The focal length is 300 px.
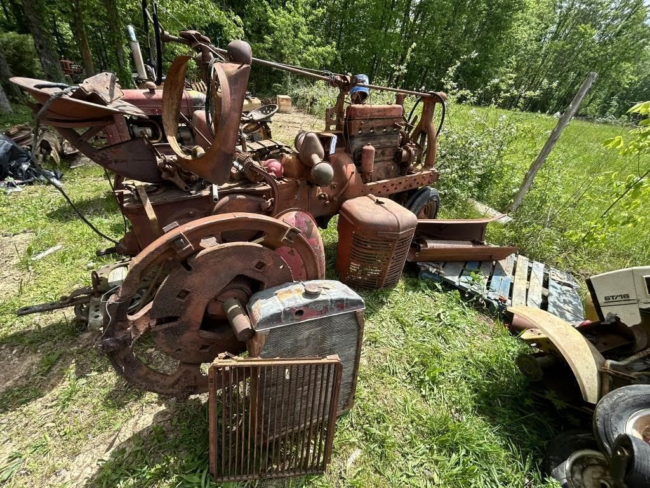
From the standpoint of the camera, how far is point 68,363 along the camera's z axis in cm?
266

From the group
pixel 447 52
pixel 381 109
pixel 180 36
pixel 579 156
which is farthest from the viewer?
pixel 447 52

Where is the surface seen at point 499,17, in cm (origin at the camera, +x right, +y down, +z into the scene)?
(1284, -1667, 2242)

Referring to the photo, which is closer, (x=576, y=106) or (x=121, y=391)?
(x=121, y=391)

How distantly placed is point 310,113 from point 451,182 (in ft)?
31.1

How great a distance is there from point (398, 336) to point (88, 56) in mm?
12458

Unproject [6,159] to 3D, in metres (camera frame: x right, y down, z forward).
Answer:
(-5.68, -1.51, 5.43)

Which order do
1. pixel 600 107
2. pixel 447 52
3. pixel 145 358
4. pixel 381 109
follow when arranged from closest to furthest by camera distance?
1. pixel 145 358
2. pixel 381 109
3. pixel 447 52
4. pixel 600 107

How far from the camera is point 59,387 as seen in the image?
8.08 ft

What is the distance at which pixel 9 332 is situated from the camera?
9.33 feet

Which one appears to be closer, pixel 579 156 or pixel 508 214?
pixel 508 214

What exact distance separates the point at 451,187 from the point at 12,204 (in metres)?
7.53

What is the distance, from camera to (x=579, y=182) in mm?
6965

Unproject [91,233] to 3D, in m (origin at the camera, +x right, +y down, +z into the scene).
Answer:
(-3.28, -0.15, 4.26)

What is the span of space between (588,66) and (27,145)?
37737 mm

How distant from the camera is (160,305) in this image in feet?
5.75

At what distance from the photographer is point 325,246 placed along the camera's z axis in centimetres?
462

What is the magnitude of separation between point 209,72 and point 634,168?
1184 cm

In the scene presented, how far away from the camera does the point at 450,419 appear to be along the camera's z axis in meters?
2.45

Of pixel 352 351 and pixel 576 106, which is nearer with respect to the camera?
pixel 352 351

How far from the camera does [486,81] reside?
22969 mm

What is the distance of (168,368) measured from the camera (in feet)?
8.97

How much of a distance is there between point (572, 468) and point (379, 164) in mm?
3571
